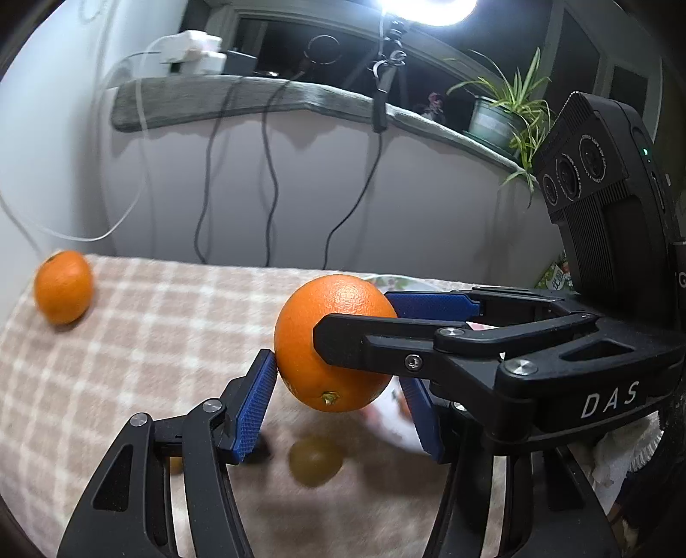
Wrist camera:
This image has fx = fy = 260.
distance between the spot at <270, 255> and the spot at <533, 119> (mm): 603
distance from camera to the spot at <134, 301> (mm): 192
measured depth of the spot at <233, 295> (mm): 235
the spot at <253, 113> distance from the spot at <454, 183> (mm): 368
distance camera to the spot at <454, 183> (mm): 436
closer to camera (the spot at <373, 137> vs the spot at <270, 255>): spot at <373, 137>
